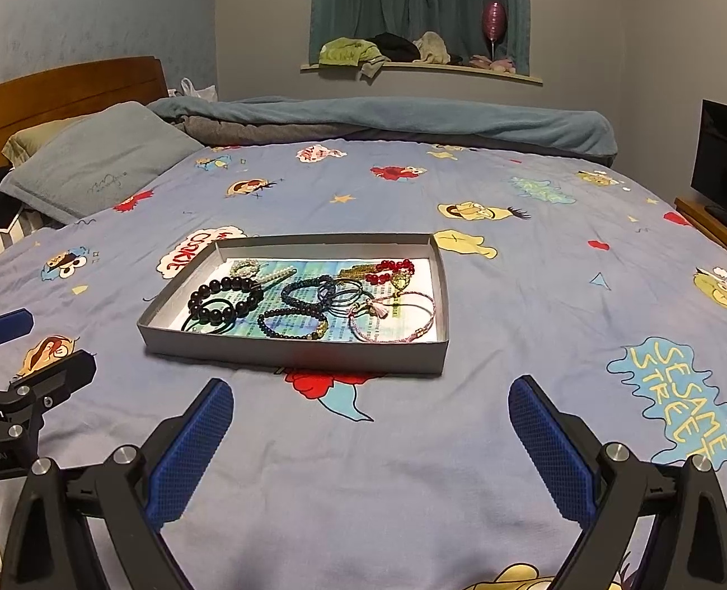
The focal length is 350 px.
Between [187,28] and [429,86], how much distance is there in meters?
1.659

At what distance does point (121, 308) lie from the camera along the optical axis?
362 millimetres

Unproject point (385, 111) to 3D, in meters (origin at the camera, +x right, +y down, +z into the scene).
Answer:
(0.076, -0.636, 1.071)

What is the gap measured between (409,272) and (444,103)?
96.0 cm

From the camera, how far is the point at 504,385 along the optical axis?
250mm

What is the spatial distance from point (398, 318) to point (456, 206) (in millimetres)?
336

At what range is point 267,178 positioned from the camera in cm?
76.6

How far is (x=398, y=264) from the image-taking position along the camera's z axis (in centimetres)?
40.8

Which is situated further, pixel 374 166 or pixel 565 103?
pixel 565 103

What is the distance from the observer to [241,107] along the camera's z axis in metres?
1.138

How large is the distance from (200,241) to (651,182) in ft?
7.233

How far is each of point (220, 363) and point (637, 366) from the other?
0.388 meters

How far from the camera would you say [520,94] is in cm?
183.4

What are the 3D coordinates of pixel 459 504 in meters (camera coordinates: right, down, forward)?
(0.056, 0.124, 0.170)

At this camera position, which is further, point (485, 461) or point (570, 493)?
point (485, 461)

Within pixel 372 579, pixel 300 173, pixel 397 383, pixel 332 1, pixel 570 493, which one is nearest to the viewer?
pixel 570 493

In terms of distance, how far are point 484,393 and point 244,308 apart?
0.247m

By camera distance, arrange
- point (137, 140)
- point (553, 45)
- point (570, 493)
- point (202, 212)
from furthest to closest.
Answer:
point (553, 45) → point (137, 140) → point (202, 212) → point (570, 493)

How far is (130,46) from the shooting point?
111.0 cm

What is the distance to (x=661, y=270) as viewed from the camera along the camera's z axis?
0.372 metres

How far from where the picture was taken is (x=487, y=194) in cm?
63.4

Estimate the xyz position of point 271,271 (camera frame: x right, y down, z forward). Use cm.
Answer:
(-11.5, -2.9, 42.1)

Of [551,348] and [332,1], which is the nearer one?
[551,348]
